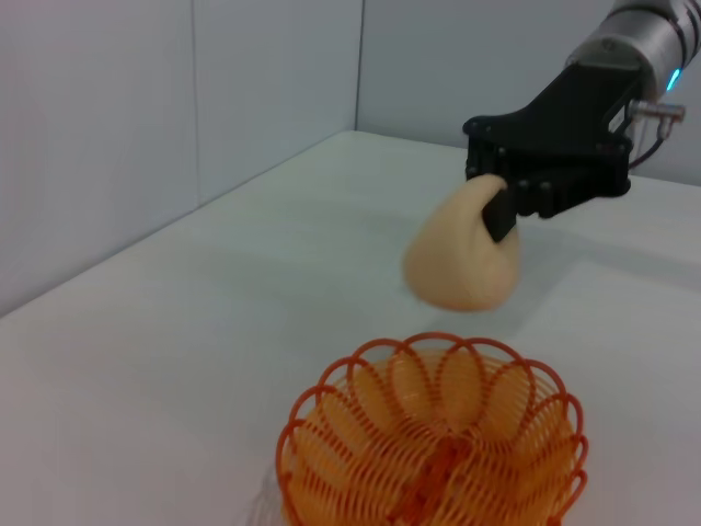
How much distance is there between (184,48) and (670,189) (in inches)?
22.90

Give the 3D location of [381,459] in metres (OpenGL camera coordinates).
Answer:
(0.019, -0.095, -0.327)

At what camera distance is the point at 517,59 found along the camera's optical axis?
834mm

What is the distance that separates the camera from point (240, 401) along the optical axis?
15.65 inches

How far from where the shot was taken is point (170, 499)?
32.9cm

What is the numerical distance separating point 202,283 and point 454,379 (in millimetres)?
235

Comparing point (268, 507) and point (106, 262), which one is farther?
point (106, 262)

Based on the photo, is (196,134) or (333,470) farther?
(196,134)

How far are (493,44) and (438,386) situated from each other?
59.7 centimetres

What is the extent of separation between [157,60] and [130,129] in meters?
0.059

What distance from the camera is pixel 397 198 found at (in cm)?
71.8

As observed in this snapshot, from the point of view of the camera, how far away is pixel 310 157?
0.820 m

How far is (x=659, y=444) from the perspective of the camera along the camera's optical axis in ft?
1.285

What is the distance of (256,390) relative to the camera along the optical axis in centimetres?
40.8

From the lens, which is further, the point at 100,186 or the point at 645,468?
the point at 100,186

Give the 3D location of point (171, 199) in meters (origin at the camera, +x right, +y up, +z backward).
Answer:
(-0.154, 0.059, -0.601)

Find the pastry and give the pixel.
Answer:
[460, 258]

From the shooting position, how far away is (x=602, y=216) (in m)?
0.712
